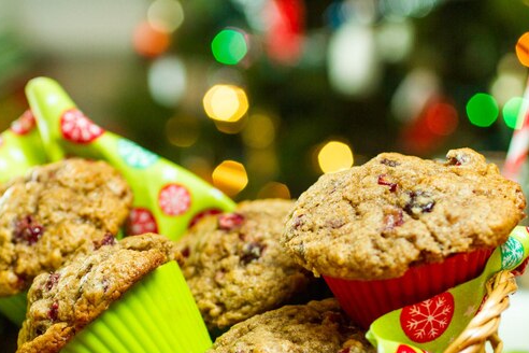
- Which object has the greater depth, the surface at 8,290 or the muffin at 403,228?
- the surface at 8,290
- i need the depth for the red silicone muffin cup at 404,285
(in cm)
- 35.8 cm
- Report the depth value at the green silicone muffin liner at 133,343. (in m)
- 0.377 m
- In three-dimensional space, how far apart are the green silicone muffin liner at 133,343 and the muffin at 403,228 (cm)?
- 10.8 cm
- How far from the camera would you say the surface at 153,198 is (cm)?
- 45.7 cm
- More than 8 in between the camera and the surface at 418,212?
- yes
